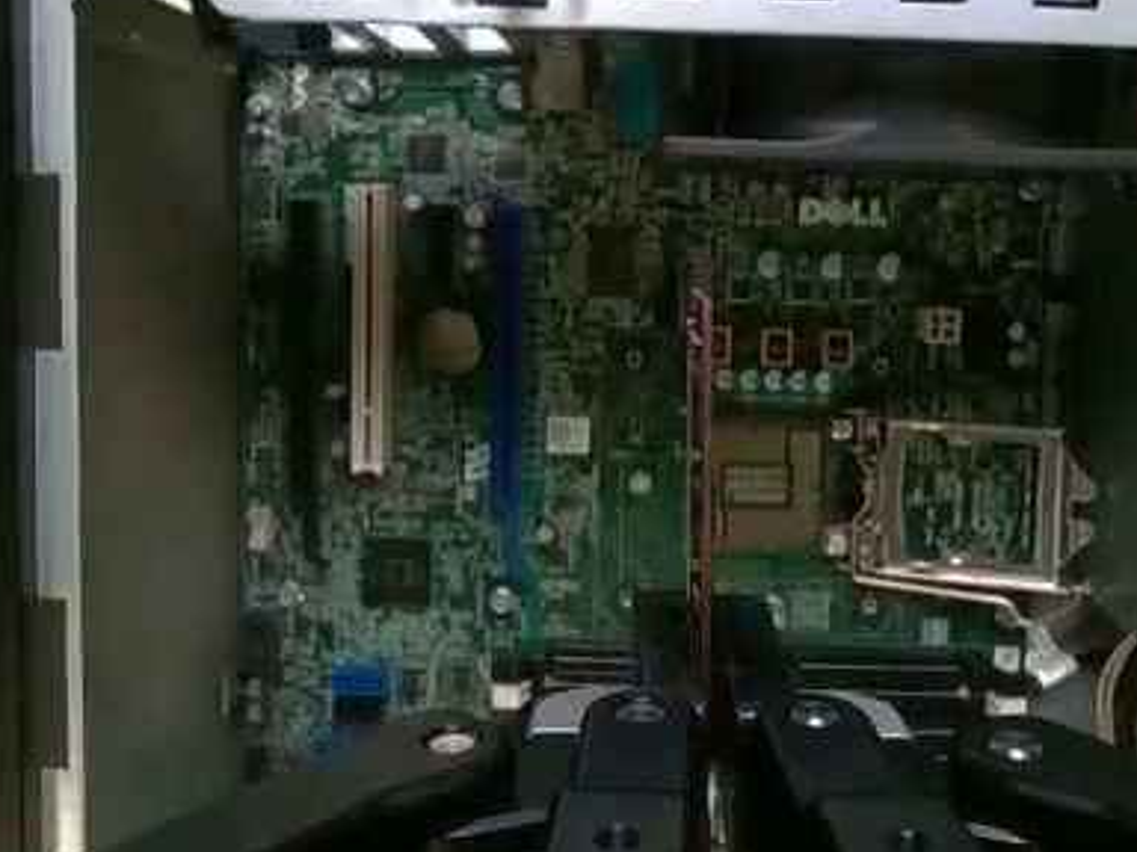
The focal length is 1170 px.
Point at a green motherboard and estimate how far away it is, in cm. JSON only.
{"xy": [481, 241], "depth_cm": 35.0}
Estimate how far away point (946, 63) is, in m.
0.211
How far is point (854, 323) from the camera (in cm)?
35.7
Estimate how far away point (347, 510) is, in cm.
36.4
